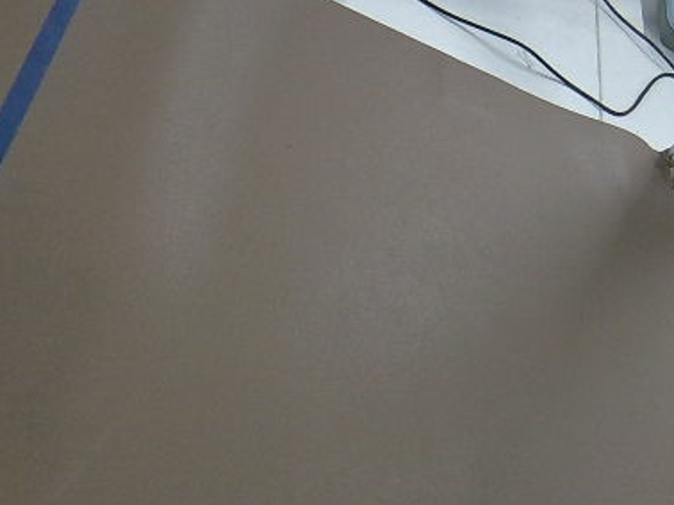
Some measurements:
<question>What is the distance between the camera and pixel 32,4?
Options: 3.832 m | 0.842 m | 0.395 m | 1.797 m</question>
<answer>0.395 m</answer>
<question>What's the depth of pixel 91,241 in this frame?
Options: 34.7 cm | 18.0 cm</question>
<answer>34.7 cm</answer>
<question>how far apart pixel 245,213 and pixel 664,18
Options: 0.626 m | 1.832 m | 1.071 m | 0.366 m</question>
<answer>0.626 m</answer>
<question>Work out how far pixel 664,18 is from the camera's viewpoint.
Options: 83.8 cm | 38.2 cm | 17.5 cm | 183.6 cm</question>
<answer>83.8 cm</answer>
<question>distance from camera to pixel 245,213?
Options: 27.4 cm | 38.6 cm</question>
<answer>38.6 cm</answer>
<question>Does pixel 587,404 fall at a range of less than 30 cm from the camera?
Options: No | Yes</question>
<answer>No</answer>
